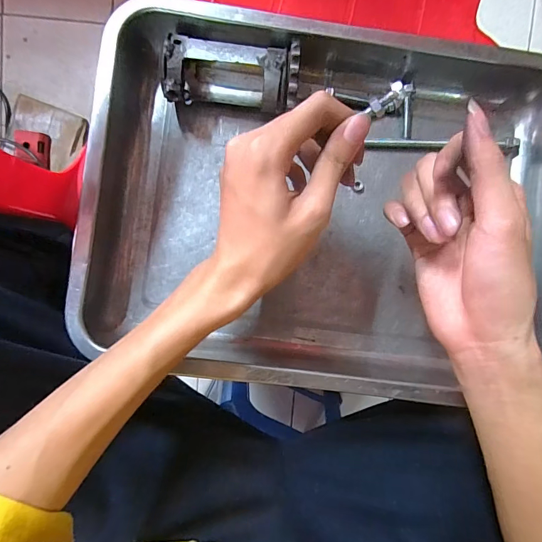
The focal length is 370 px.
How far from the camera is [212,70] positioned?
330 millimetres

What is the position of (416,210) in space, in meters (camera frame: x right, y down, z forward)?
(0.091, -0.038, 0.229)

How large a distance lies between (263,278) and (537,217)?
10.13 inches

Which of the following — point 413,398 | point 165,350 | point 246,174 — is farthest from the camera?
point 413,398

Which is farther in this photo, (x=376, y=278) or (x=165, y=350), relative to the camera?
(x=376, y=278)

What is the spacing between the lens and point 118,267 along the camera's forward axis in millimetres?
311

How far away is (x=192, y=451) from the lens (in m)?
0.34

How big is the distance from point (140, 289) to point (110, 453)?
14.0cm

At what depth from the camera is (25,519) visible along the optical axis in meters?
0.22

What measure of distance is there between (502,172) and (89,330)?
0.29 meters

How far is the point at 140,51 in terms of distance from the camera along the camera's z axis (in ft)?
1.00

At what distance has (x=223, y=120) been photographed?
33.0 cm

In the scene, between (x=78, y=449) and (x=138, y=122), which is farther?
(x=138, y=122)

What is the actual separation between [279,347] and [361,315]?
8.0cm

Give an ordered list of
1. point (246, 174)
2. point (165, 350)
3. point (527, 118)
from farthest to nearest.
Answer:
point (527, 118) → point (165, 350) → point (246, 174)

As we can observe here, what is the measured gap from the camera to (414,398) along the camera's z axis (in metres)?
0.29

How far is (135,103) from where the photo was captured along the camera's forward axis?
1.014 feet

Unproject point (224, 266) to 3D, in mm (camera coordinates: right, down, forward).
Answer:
(-28, -2, 223)

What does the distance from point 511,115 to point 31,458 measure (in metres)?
0.46

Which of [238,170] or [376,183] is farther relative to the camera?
[376,183]

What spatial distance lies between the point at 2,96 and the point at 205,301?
30.08 inches

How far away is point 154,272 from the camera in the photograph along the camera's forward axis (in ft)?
1.06

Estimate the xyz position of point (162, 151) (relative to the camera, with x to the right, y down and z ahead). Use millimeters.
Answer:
(-97, -107, 327)
